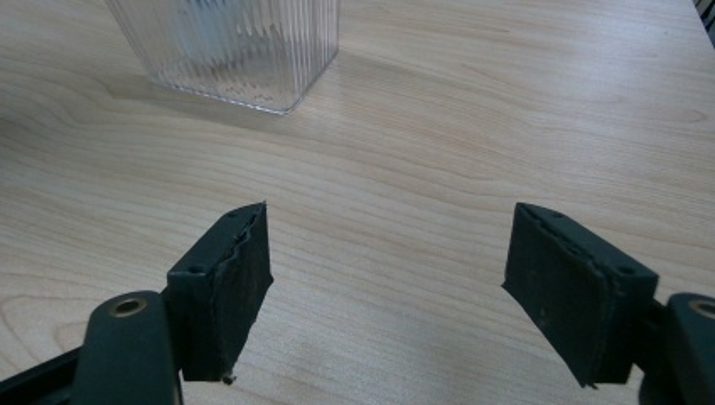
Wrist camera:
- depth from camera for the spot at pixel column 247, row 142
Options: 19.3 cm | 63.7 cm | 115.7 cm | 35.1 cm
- 19.3 cm
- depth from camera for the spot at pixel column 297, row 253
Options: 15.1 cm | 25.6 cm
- 15.1 cm
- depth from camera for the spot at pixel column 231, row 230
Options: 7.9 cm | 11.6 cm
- 7.9 cm
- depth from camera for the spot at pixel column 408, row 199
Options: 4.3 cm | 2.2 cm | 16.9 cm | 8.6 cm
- 16.9 cm
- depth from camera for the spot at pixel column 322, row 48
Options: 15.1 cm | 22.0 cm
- 22.0 cm
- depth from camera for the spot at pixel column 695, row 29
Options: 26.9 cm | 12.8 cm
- 26.9 cm
